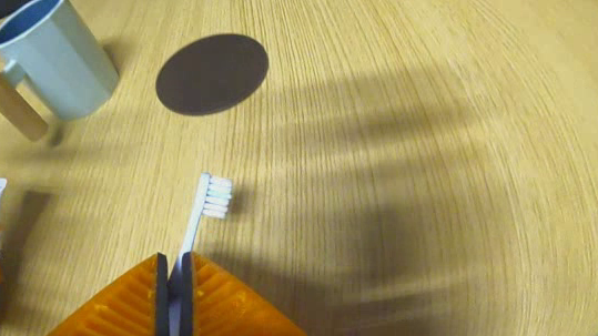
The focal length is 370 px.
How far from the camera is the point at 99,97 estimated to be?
0.26 m

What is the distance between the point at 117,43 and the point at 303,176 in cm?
26.5

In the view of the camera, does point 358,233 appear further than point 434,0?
No

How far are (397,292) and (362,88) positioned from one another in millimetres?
150

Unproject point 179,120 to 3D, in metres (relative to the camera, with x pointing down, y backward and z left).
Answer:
(-0.039, -0.248, 0.088)

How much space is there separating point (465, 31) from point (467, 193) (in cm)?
15.5

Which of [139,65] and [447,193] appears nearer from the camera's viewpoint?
[447,193]

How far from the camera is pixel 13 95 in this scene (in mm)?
186

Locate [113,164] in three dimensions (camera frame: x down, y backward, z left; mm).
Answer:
(0, -234, 133)

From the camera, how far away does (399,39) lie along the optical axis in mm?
260

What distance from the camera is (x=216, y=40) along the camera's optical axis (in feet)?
0.95

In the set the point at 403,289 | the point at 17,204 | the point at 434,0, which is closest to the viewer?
the point at 403,289

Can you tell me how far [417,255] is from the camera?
18.0cm

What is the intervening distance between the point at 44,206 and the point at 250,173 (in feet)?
0.53

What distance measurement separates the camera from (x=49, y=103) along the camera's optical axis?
24.1 cm

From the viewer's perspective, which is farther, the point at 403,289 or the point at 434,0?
the point at 434,0

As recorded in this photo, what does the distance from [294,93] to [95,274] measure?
0.19 m

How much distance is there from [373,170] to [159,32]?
10.31 inches

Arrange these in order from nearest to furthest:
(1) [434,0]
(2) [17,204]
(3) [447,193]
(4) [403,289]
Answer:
(4) [403,289] < (3) [447,193] < (2) [17,204] < (1) [434,0]

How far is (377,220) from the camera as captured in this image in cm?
19.4

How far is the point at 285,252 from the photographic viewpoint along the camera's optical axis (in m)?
0.19

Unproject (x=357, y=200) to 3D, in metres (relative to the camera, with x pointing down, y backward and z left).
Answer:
(0.021, -0.201, -0.034)

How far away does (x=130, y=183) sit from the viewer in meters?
0.22
